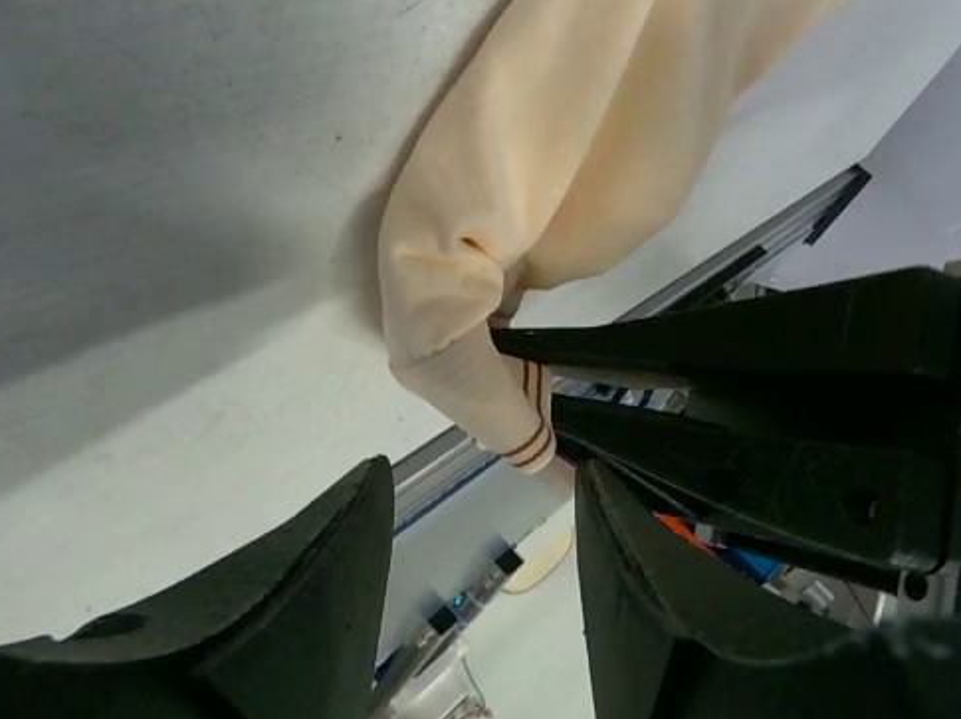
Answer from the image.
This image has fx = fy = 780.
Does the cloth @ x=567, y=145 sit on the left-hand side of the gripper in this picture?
no

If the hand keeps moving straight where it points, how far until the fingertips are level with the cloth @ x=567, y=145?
6.3 centimetres

